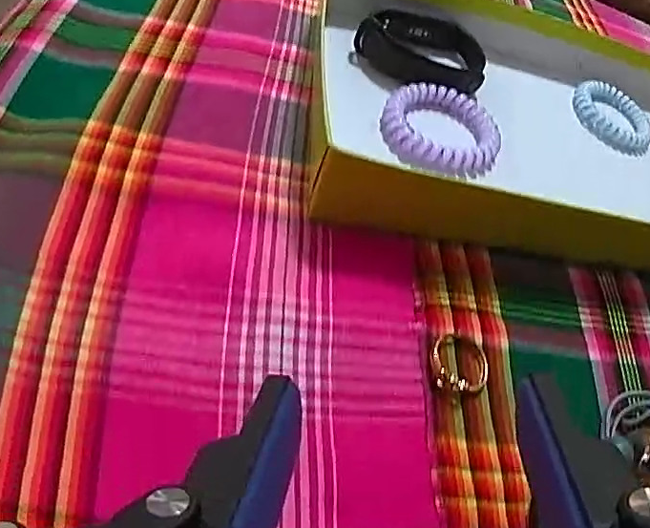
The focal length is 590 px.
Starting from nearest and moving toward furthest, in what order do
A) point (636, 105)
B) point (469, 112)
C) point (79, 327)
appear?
point (79, 327) < point (469, 112) < point (636, 105)

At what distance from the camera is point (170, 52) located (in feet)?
0.791

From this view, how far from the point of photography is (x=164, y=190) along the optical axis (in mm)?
197

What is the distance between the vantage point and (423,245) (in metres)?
0.213

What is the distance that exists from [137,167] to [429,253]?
0.360ft

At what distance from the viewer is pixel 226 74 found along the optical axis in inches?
9.53

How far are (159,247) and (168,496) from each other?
0.114 meters

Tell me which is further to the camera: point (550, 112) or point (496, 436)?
point (550, 112)

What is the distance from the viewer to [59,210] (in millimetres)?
181

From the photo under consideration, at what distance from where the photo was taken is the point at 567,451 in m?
0.089

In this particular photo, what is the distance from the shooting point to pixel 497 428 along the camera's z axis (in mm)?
176

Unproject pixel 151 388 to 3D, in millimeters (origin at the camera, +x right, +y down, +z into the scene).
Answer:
(-49, 35, 158)

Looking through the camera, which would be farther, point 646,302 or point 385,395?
point 646,302

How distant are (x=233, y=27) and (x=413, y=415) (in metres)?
0.197

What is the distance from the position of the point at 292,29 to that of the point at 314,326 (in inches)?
6.48

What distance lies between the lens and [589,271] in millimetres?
227

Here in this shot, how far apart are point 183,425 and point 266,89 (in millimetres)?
148

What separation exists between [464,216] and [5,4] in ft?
1.655

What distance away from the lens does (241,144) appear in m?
0.220

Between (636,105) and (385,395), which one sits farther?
(636,105)

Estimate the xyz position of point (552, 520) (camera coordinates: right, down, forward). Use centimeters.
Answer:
(3.6, 4.3, 8.6)

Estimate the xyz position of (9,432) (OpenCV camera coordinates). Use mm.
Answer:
(-86, 46, 138)

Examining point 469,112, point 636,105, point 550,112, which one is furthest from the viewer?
point 636,105
